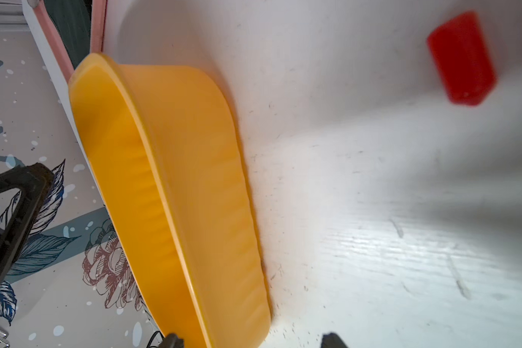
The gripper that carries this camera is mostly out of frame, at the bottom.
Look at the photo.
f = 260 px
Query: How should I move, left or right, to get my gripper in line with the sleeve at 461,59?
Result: right
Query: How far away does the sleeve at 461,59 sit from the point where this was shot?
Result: 7.5 cm
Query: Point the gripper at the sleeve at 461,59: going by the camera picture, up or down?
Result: up
